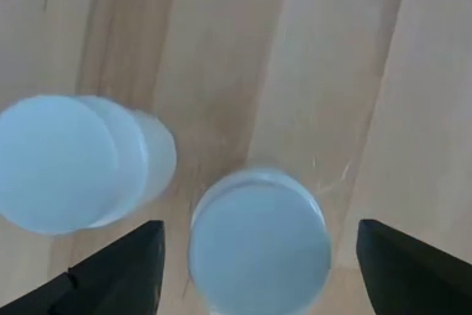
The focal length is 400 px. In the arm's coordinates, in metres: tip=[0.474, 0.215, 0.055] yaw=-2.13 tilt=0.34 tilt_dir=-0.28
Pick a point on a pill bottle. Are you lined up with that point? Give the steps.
Pill bottle: pixel (260, 246)
Spot straight below the gripper: (271, 240)
Offset right in the picture ≈ -0.004 m
Offset up in the picture ≈ 0.000 m
Picture right, in the arm's axes = (cos(yaw), sin(yaw)) = (cos(-2.13), sin(-2.13)) = (-0.531, -0.848)
Picture up, in the arm's axes = (-sin(yaw), cos(yaw)) = (0.848, -0.531)
Move = offset right × picture right + offset up × picture up = -0.004 × (-0.531, -0.848) + 0.000 × (0.848, -0.531) = (0.002, 0.003) m
Goal = tip + move = (0.474, 0.215) + (0.002, 0.003) = (0.476, 0.218) m
Distance to move = √(0.002² + 0.003²) = 0.004 m
Lined up (within 0.02 m)? 0.004 < 0.02, so yes
